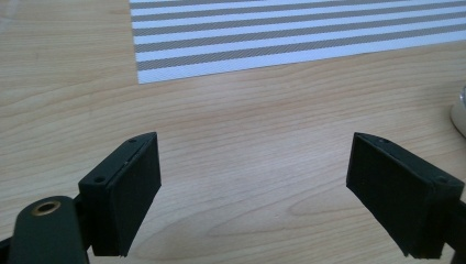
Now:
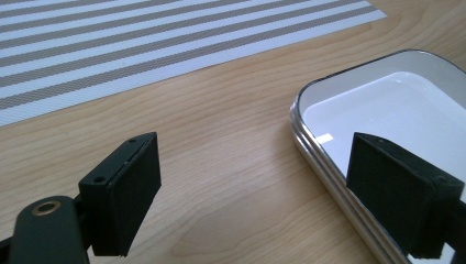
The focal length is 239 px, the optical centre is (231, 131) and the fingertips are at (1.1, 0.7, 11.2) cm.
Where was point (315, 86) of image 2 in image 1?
out of view
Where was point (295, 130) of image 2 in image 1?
[460, 115]
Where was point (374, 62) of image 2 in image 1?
out of view
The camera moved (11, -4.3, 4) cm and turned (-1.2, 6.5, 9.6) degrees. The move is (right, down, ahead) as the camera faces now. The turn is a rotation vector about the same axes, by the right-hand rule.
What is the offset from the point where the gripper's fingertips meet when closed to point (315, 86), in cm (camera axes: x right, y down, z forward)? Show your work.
Same point in image 1: out of view, so can't triangulate
Depth by eye ≈ 17.6 cm
Right of the camera = (x - centre x) × depth / focal length = (315 - 231) × 17.6 / 239 = 6.2 cm
Down from the camera = (y - centre y) × depth / focal length = (86 - 131) × 17.6 / 239 = -3.3 cm
From the fingertips = (right, down, depth) - fingertips = (6.2, -3.3, 17.6) - (1.1, 0.7, 11.2) = (5.1, -4.0, 6.4) cm
Between the fingers? no
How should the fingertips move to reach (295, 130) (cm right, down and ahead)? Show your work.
Same point in image 1: (460, 115)
Lens distortion: small
Corrected for the turn = (460, 115) rotated by (1.2, -6.5, -9.6) degrees = (408, 79)
Disparity in x = 408 - 295 = 113 px
Pixels from centre = 408 - 231 = 177 px
Depth = (focal length × move right - pixels from centre × move ahead) / disparity = (239 × 11 - 177 × 4) / 113 = (2629 - 708) / 113 = 1921 / 113 = 17.0 cm
Right of the camera = (x - centre x) × depth / focal length = (295 - 231) × 17.0 / 239 = 4.6 cm
Down from the camera = (y - centre y) × depth / focal length = (130 - 131) × 17.0 / 239 = -0.1 cm
From the fingertips = (right, down, depth) - fingertips = (4.6, -0.1, 17.0) - (1.1, 0.7, 11.2) = (3.5, -0.8, 5.8) cm
Between the fingers? no
